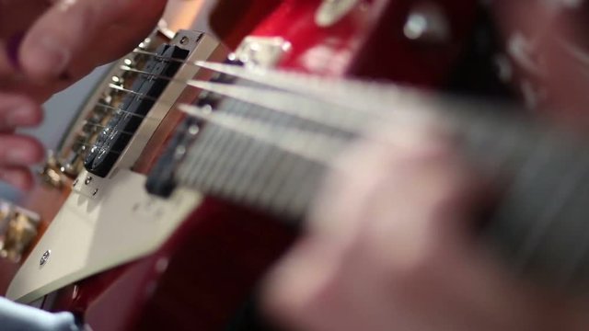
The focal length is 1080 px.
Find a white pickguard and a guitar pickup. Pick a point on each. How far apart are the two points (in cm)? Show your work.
White pickguard: at (100, 233), depth ≈ 54.6 cm
Guitar pickup: at (148, 101), depth ≈ 56.5 cm
Difference across the image ≈ 7.1 cm
Depth difference = 56.5 - 54.6 = 1.9 cm
Distance = sqrt(difference across the image^2 + depth difference^2) = sqrt(7.1^2 + 1.9^2) = 7.3 cm
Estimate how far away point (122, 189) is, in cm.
54.7
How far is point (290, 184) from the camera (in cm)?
42.1
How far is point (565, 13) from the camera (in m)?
0.39
